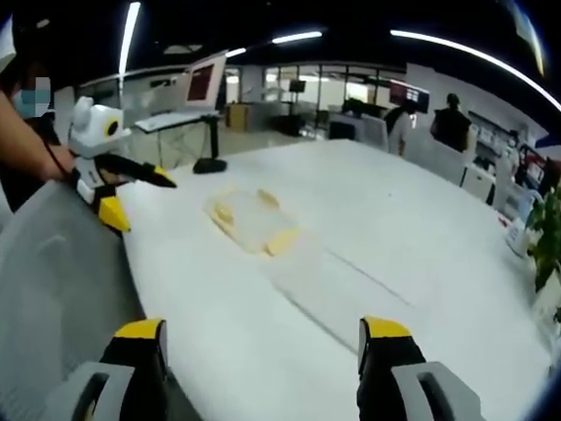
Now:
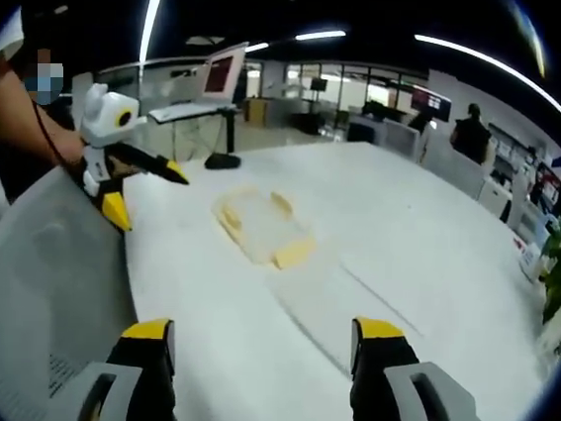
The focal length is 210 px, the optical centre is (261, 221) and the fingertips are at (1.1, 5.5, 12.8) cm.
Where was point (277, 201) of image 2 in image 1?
[264, 198]
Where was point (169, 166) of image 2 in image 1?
[157, 171]
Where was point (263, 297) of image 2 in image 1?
[260, 282]
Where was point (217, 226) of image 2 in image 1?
[209, 223]
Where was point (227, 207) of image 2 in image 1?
[220, 206]
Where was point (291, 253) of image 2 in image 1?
[281, 241]
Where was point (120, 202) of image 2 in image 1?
[116, 205]
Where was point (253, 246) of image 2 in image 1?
[245, 237]
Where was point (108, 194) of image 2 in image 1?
[104, 198]
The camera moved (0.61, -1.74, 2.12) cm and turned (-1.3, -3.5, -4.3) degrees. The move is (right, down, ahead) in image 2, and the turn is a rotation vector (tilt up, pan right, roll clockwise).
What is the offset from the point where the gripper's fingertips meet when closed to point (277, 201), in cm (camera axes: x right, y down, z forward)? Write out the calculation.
Match in image 1: (264, 198)
Lens distortion: small
With the camera's turn undone = (264, 198) rotated by (1.3, 3.5, 4.3) degrees = (279, 194)
Parallax in y = 194 - 201 = -7 px, too small to triangulate
Depth by eye ~ 37.2 cm
Right of the camera = (x - centre x) * depth / focal length = (277 - 261) * 37.2 / 210 = 2.8 cm
Down from the camera = (y - centre y) * depth / focal length = (201 - 221) * 37.2 / 210 = -3.5 cm
From the fingertips = (right, down, depth) - fingertips = (2.8, -3.5, 37.2) - (1.1, 5.5, 12.8) = (1.7, -9.0, 24.4) cm
Between the fingers? no
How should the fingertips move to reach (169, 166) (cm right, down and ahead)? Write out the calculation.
Match in image 1: (157, 171)
Lens distortion: too large to triangulate
Depth by eye ~ 29.2 cm
Right of the camera ~ -14.0 cm
Down from the camera ~ -8.3 cm
From the fingertips = (right, down, depth) - fingertips = (-14.0, -8.3, 29.2) - (1.1, 5.5, 12.8) = (-15.1, -13.8, 16.4) cm
Between the fingers? no
